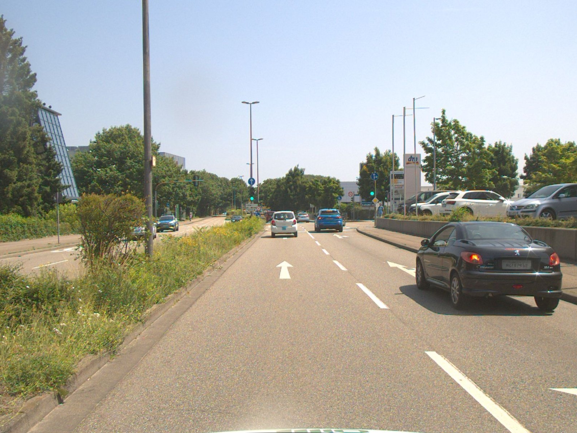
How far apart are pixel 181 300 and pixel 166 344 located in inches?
138

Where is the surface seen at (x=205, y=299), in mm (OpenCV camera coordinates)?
(-1468, 1397, 10319)

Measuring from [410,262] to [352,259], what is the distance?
77.2 inches

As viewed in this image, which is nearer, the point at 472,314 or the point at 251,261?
the point at 472,314

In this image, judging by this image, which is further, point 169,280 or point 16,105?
point 16,105

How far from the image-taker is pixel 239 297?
10.6 metres

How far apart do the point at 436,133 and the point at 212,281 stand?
42294 mm

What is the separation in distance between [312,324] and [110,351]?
139 inches

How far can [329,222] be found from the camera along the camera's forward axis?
40336mm

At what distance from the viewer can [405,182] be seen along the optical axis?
4728 centimetres

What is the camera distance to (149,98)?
469 inches

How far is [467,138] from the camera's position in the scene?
52.1 m

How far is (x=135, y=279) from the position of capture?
26.7ft

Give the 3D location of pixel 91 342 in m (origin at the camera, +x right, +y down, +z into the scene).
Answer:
(-1.62, 0.99, 4.81)

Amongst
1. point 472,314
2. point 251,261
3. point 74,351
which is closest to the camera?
point 74,351

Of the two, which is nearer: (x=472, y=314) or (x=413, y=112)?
(x=472, y=314)

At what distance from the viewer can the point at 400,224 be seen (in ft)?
121

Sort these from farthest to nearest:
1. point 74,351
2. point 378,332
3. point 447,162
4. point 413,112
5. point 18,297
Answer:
1. point 447,162
2. point 413,112
3. point 378,332
4. point 18,297
5. point 74,351

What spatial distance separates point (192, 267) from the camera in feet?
39.2

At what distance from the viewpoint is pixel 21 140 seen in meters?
49.7

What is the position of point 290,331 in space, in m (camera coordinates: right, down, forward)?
(0.02, 1.43, 7.67)

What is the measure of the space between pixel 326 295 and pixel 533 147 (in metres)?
70.6

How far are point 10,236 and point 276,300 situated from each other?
30.7 m
